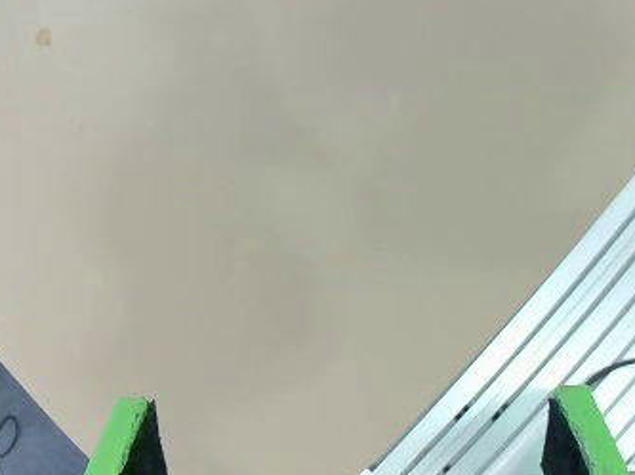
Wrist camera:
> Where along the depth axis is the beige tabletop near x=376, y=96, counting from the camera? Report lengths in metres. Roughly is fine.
The camera is 0.58 m from the beige tabletop near x=376, y=96.
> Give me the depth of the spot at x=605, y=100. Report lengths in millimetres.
Close to 557 mm.
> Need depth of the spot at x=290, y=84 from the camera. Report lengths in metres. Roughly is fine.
Around 0.59 m.
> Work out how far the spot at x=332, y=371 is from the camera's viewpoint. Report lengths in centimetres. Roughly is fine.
The spot at x=332, y=371 sits about 58 cm away.
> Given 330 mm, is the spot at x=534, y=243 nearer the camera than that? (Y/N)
N
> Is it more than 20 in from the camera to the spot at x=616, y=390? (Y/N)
Y
